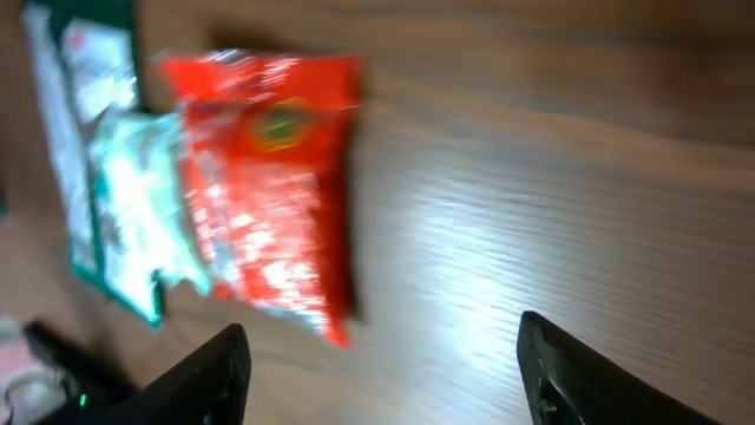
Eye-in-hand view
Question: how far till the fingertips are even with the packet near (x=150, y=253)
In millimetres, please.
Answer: 184 millimetres.

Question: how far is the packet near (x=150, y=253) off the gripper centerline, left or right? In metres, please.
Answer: Left: 0.18 metres.

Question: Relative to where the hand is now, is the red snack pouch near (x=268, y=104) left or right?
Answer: Left.

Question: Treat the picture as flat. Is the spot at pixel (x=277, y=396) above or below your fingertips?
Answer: Below.

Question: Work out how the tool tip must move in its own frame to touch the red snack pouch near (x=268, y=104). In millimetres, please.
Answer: Left: 55 millimetres; up: 39 millimetres; forward: 129 millimetres.

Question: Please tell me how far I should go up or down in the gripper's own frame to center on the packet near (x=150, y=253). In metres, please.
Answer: Down: 0.08 metres.

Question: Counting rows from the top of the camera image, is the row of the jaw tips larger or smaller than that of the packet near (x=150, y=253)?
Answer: Larger.

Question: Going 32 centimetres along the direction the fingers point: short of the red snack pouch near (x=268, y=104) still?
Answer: No.

